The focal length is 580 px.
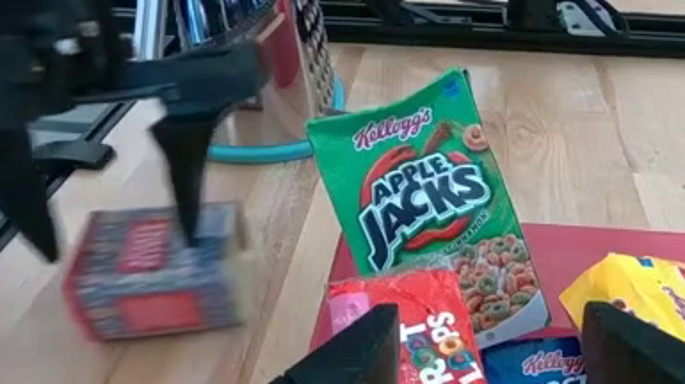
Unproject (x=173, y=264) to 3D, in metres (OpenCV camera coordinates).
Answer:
(-0.083, 0.037, 0.304)

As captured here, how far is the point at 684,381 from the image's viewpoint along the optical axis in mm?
65

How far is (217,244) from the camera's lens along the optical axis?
31.2 cm

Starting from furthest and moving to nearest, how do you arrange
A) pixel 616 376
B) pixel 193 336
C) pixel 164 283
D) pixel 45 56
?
pixel 193 336 > pixel 164 283 > pixel 45 56 > pixel 616 376

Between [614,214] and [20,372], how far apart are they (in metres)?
0.364

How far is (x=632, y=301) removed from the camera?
0.213m

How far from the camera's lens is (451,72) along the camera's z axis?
0.236 meters

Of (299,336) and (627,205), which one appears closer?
(299,336)

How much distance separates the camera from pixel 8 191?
30.5 cm

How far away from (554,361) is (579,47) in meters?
0.426

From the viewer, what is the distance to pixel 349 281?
0.182m

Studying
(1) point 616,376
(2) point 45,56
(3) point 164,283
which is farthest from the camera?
(3) point 164,283

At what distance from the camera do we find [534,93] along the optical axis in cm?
51.6

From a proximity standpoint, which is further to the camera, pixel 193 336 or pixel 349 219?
pixel 193 336

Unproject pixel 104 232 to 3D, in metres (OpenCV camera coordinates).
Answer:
(-0.126, 0.022, 0.332)

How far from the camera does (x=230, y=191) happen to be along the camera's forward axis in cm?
42.9

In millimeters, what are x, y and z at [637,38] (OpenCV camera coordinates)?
(300, -158, 557)

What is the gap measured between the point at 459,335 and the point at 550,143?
0.331 meters

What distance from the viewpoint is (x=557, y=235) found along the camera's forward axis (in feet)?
0.888

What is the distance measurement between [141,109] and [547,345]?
0.414 metres

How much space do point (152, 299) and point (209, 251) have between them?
0.119 feet

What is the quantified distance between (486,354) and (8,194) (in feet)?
0.792

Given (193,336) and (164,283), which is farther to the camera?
(193,336)
